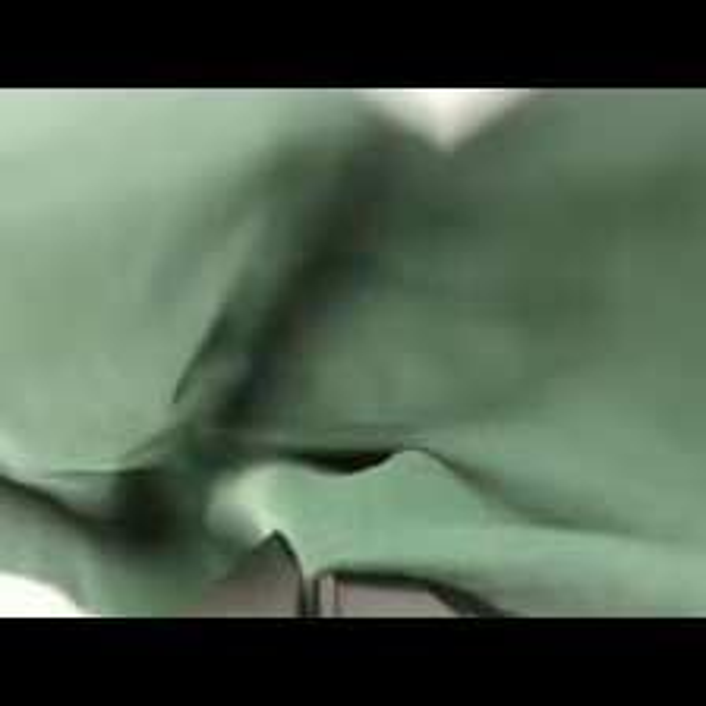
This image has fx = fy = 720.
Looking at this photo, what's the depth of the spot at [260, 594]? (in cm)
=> Roughly 14.0 cm from the viewpoint.
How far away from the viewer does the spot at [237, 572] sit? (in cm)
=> Depth: 15.1 cm.
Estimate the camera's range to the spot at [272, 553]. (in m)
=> About 0.163 m.
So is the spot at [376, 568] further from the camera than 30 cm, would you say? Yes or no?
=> No
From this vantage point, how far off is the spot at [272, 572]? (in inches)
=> Looks like 6.0 in.
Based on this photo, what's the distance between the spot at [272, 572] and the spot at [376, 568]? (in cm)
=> 2.2 cm or so.
